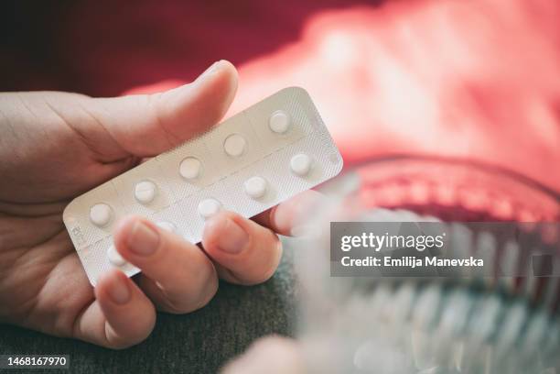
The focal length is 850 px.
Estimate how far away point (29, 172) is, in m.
0.300
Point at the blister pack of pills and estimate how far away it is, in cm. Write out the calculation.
Location: (209, 178)
Edges: (71, 238), (324, 128)
Apparent size = sqrt((324 - 71)^2 + (238 - 128)^2) = 276 px
True size: about 9.2 cm
Depth = focal length * true size / apparent size = 850 * 9.2 / 276 = 28.3 cm
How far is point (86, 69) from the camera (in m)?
0.378
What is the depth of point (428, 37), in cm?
37.1
